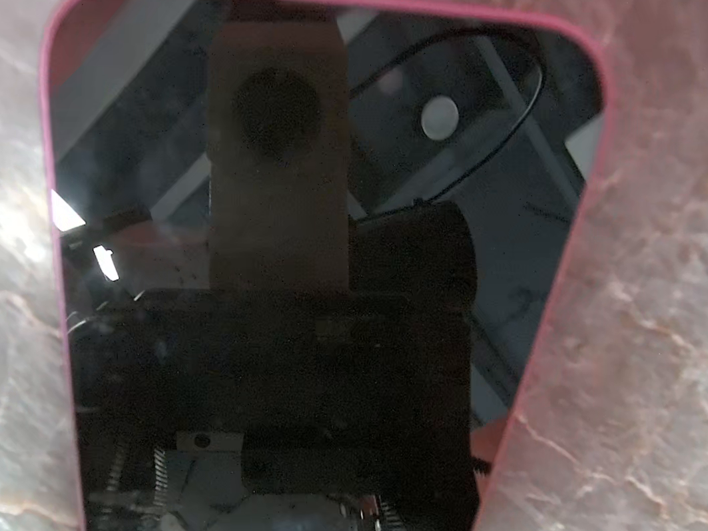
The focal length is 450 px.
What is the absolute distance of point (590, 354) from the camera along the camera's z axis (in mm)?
88

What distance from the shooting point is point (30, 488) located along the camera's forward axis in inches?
2.89

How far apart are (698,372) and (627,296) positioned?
0.89 inches

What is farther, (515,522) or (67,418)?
(515,522)

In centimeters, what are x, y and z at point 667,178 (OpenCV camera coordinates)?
(4.7, -1.2, 8.1)

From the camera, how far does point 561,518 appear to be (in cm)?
9.9

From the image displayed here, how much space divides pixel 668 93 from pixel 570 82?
0.056 feet

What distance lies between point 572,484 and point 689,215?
5.1cm

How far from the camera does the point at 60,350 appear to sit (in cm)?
6.8

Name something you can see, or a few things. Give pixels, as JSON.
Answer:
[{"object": "pink-edged phone", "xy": [327, 262]}]

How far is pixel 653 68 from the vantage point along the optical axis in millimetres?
76

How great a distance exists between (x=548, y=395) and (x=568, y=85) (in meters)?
0.050

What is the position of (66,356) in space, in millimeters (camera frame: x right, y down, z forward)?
(-49, 14, 68)

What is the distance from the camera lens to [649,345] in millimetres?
90

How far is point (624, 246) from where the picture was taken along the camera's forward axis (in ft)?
0.273

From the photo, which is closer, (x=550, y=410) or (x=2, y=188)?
(x=2, y=188)

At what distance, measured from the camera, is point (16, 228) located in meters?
0.062
